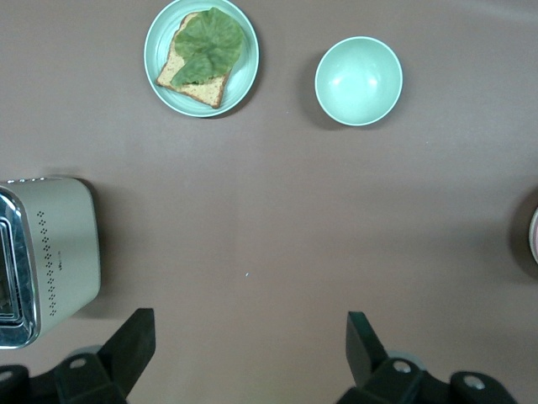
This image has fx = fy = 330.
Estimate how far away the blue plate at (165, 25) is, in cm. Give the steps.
Real size ≈ 19.7 cm
Edge pixels: (144, 58), (258, 58)
Size in the image = 258 − 144 = 114 px
Depth = focal length × real size ÷ size in the image = 330 × 19.7 ÷ 114 = 57.0 cm
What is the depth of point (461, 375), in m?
0.10
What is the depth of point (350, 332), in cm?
14.3
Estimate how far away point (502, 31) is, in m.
0.53
